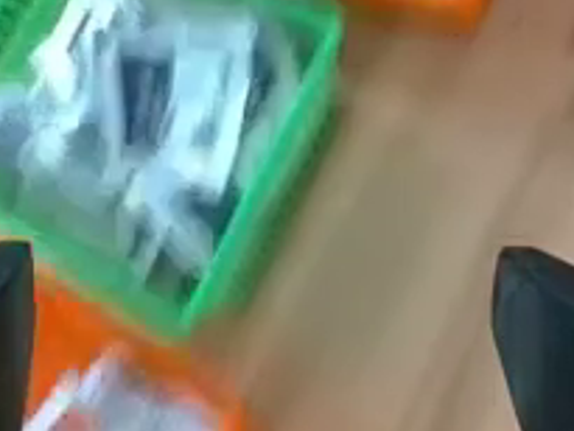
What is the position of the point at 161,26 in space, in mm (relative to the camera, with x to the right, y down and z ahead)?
(-45, -66, 312)

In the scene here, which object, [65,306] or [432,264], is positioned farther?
[65,306]

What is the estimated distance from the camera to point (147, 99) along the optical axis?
30.1 cm

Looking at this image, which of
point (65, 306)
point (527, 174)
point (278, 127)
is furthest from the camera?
point (65, 306)

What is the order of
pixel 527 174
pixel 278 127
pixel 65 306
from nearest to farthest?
pixel 278 127, pixel 527 174, pixel 65 306

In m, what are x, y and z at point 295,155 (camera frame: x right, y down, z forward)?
(0.002, -0.020, 0.297)

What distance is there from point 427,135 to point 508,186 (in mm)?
33

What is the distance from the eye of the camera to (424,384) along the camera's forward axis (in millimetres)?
302

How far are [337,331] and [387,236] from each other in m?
0.037

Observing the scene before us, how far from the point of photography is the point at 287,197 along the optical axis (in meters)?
0.314

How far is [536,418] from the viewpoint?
10.0 centimetres

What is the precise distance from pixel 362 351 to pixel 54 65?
0.504 ft

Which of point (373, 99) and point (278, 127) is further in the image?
point (373, 99)

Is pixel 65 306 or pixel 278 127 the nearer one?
pixel 278 127

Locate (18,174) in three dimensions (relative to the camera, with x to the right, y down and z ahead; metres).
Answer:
(-0.104, -0.016, 0.343)

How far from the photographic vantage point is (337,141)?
0.333 m

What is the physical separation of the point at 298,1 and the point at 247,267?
91 millimetres

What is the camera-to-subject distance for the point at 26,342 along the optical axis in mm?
100

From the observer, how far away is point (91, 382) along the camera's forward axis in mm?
334

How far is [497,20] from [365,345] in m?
0.122

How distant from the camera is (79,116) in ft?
1.008

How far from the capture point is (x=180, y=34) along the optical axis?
30.2cm

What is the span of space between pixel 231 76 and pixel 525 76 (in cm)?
10.0
